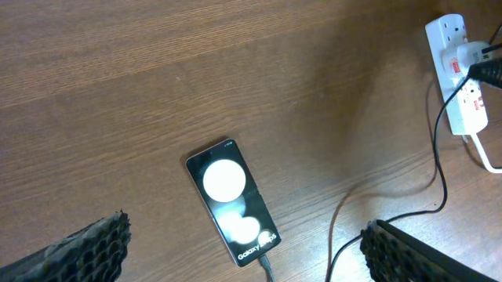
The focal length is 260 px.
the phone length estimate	161 millimeters
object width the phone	70 millimeters
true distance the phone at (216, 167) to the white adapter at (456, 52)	412 millimeters
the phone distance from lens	332 millimeters
